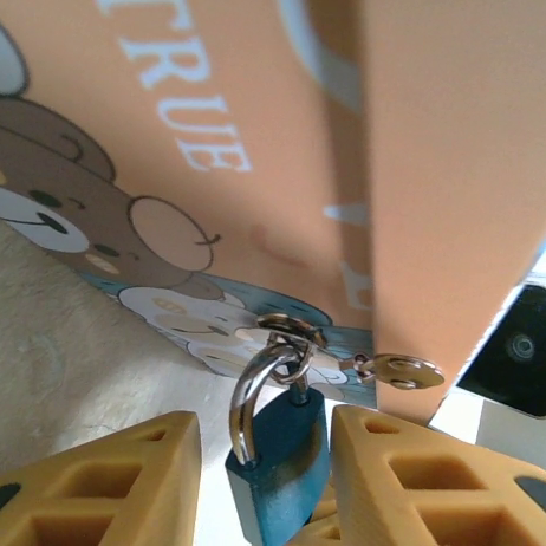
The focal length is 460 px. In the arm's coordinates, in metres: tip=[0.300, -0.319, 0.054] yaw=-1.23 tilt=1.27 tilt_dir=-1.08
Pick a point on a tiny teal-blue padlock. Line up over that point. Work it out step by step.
Tiny teal-blue padlock: at (285, 453)
Spot straight below the gripper: (261, 427)
Offset right in the image ≈ -0.003 m
Offset up in the image ≈ -0.002 m
Image right, in the arm's axes = (cos(yaw), sin(yaw)) = (cos(-1.23), sin(-1.23)) = (0.334, -0.942)
Image up, in the arm's axes = (-sin(yaw), cos(yaw)) = (0.942, 0.334)
Move = offset right × image right + offset up × image up = -0.003 × (0.334, -0.942) + (-0.002) × (0.942, 0.334) = (-0.003, 0.002) m
Target = tip + move = (0.300, -0.319) + (-0.003, 0.002) = (0.297, -0.317) m
Length of the move = √((-0.003)² + 0.002²) = 0.004 m
Lined up to begin with (within 0.02 m)? 0.004 < 0.02, so yes
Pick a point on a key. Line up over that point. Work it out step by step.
Key: at (404, 370)
Spot straight below the gripper: (261, 427)
Offset right in the image ≈ -0.006 m (measured parallel to the ground, though from here the point appears right of the landing spot)
Offset up in the image ≈ 0.021 m
Image right, in the arm's axes = (cos(yaw), sin(yaw)) = (cos(-1.23), sin(-1.23)) = (0.334, -0.942)
Image up, in the arm's axes = (-sin(yaw), cos(yaw)) = (0.942, 0.334)
Move = offset right × image right + offset up × image up = -0.006 × (0.334, -0.942) + 0.021 × (0.942, 0.334) = (0.018, 0.013) m
Target = tip + move = (0.300, -0.319) + (0.018, 0.013) = (0.318, -0.306) m
Length of the move = √(0.018² + 0.013²) = 0.022 m
Lined up to begin with (within 0.02 m)? 0.022 ≥ 0.02, so no
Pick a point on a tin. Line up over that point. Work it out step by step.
Tin: at (240, 97)
Spot straight below the gripper: (261, 427)
Offset right in the image ≈ -0.038 m
Offset up in the image ≈ 0.062 m
Image right, in the arm's axes = (cos(yaw), sin(yaw)) = (cos(-1.23), sin(-1.23)) = (0.334, -0.942)
Image up, in the arm's axes = (-sin(yaw), cos(yaw)) = (0.942, 0.334)
Move = offset right × image right + offset up × image up = -0.038 × (0.334, -0.942) + 0.062 × (0.942, 0.334) = (0.046, 0.057) m
Target = tip + move = (0.300, -0.319) + (0.046, 0.057) = (0.346, -0.262) m
Length of the move = √(0.046² + 0.057²) = 0.073 m
Lined up to begin with (within 0.02 m)? 0.073 ≥ 0.02, so no
